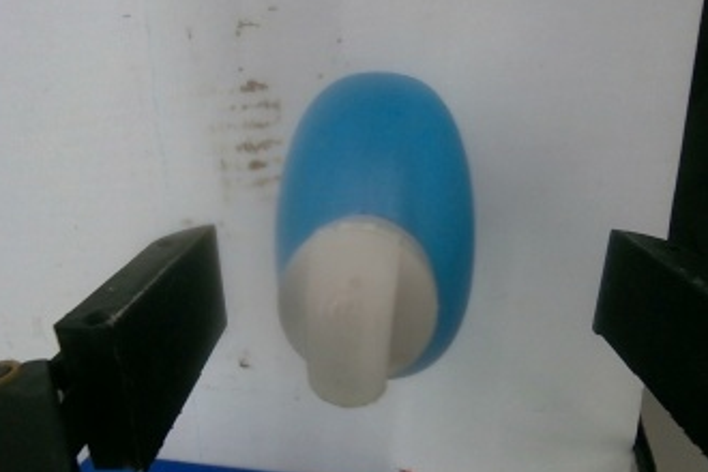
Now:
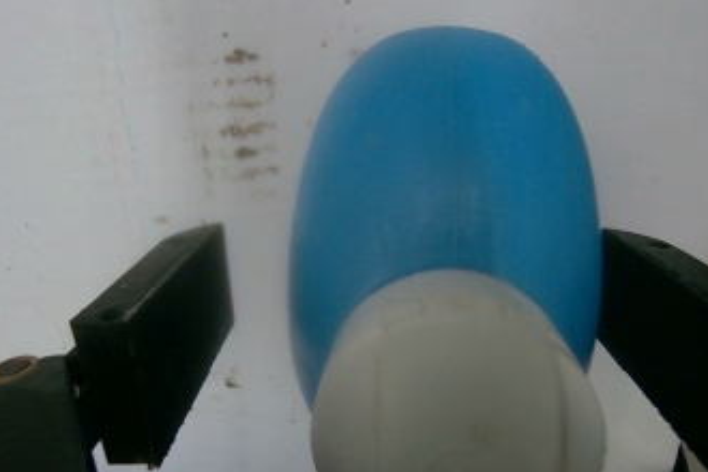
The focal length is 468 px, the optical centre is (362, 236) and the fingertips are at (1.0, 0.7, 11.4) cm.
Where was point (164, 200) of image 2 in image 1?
[189, 206]
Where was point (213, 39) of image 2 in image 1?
[231, 73]
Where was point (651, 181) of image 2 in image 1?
[597, 184]
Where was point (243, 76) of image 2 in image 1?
[255, 102]
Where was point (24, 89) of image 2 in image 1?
[78, 115]
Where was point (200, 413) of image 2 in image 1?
[217, 390]
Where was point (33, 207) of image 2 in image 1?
[81, 212]
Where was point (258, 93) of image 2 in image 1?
[267, 115]
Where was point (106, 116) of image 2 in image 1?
[143, 137]
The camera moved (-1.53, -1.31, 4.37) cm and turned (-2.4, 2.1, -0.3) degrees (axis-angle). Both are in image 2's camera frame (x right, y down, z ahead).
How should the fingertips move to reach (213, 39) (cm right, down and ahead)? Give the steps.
Same point in image 1: (231, 73)
Lens distortion: small
Without the rotation = (231, 73) rotated by (2.4, -2.1, 0.3) degrees = (211, 48)
Parallax in y = 48 - 39 = 9 px, too small to triangulate
Estimated depth: about 22.1 cm
Right of the camera = (x - centre x) * depth / focal length = (213 - 362) * 22.1 / 468 = -7.0 cm
Down from the camera = (y - centre y) * depth / focal length = (39 - 236) * 22.1 / 468 = -9.3 cm
From the fingertips = (right, down, depth) - fingertips = (-7.0, -9.3, 22.1) - (1.0, 0.7, 11.4) = (-8.0, -10.0, 10.7) cm
Between the fingers? no
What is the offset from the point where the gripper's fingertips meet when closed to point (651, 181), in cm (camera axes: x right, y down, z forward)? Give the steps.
Same point in image 1: (597, 184)
Lens distortion: small
Without the rotation = (597, 184) rotated by (2.4, -2.1, 0.3) degrees = (577, 166)
Parallax in x = 577 - 651 = -74 px
Pixels from centre = 577 - 362 = 215 px
Depth = (focal length * move right - pixels from centre * move ahead) / parallax = (468 * (-1.53) - 215 * 4.37) / (-74) = (-716.04 - 939.55) / (-74) = -1655.59 / (-74) = 22.4 cm
Right of the camera = (x - centre x) * depth / focal length = (651 - 362) * 22.4 / 468 = 13.8 cm
Down from the camera = (y - centre y) * depth / focal length = (181 - 236) * 22.4 / 468 = -2.6 cm
From the fingertips = (right, down, depth) - fingertips = (13.8, -2.6, 22.4) - (1.0, 0.7, 11.4) = (12.8, -3.3, 11.0) cm
Between the fingers? no
